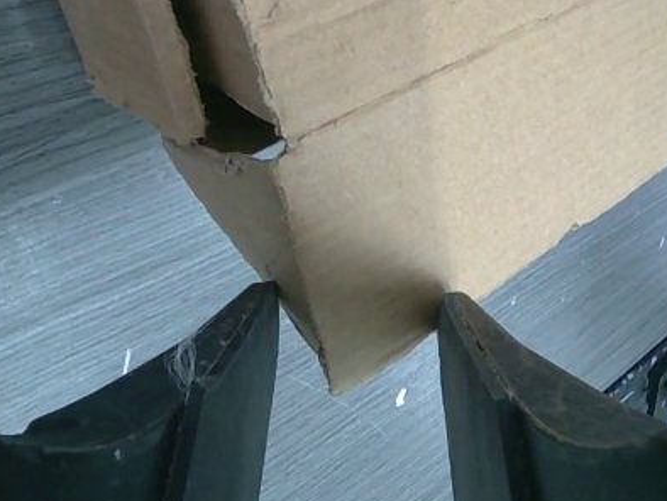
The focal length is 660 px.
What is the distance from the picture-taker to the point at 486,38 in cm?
12.9

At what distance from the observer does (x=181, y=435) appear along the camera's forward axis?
0.247 ft

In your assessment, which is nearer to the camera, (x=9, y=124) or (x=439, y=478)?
(x=9, y=124)

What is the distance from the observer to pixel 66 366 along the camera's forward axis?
19.3 centimetres

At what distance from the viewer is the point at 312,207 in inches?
4.60

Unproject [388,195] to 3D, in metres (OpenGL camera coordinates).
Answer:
(0.011, 0.011, -0.126)

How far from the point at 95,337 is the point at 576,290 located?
0.891ft

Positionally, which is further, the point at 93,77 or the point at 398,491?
the point at 398,491

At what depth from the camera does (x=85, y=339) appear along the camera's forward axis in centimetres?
19.4

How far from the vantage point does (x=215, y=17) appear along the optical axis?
10.6cm

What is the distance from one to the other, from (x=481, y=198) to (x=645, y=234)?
0.31m

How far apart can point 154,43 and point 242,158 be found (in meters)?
0.02

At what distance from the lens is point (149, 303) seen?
20.3cm

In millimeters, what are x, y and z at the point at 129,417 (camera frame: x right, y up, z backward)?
(-23, -19, -78)

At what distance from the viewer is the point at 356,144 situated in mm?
118

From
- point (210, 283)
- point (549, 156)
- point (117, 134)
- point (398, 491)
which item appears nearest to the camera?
point (549, 156)

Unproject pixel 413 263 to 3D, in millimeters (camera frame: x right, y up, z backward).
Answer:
(17, -2, -136)

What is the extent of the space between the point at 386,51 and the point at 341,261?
0.04 meters

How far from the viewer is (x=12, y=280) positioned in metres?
0.17

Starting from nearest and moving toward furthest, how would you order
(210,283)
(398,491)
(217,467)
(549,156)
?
1. (217,467)
2. (549,156)
3. (210,283)
4. (398,491)

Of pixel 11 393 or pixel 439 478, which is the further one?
pixel 439 478

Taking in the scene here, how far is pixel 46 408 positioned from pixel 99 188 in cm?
6.6

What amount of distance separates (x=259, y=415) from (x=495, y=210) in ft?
0.22
